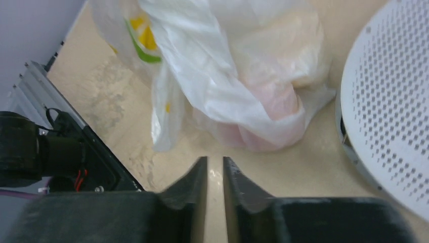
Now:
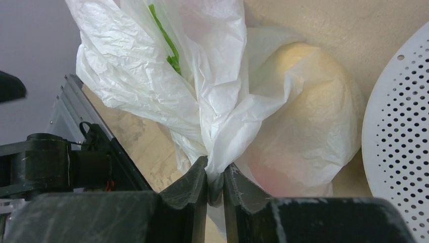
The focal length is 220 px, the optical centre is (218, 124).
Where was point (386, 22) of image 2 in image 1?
[351, 13]
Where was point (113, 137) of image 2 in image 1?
[86, 125]
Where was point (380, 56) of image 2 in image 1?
[347, 41]
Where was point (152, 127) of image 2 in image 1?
[131, 112]
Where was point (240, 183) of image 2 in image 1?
on the gripper
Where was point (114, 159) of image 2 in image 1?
[87, 146]
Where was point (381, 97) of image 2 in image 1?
[354, 63]
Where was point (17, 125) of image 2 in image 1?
out of view
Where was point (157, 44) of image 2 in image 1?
out of view
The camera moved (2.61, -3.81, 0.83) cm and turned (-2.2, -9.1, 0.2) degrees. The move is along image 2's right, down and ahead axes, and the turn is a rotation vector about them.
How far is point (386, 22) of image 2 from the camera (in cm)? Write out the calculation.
In image 1: (351, 13)
Lens distortion: small
Corrected for the turn = (351, 13) rotated by (2.2, 9.1, -0.2) degrees = (408, -13)
Parallax in y = -13 − 22 = -35 px
Pixels from centre = -13 − 124 = -137 px
Depth = (focal length × move down − pixels from centre × move ahead) ÷ parallax = (220 × (-3.81) − (-137) × 0.83) ÷ (-35) = (-838.2 − (-113.71)) ÷ (-35) = -724.49 ÷ (-35) = 20.7 cm
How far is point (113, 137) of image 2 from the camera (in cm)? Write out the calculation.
In image 1: (86, 125)
Lens distortion: small
Corrected for the turn = (86, 125) rotated by (2.2, 9.1, -0.2) degrees = (130, 117)
Parallax in y = 117 − 137 = -20 px
Pixels from centre = 117 − 124 = -7 px
Depth = (focal length × move down − pixels from centre × move ahead) ÷ parallax = (220 × (-3.81) − (-7) × 0.83) ÷ (-20) = (-838.2 − (-5.81)) ÷ (-20) = -832.39 ÷ (-20) = 41.6 cm
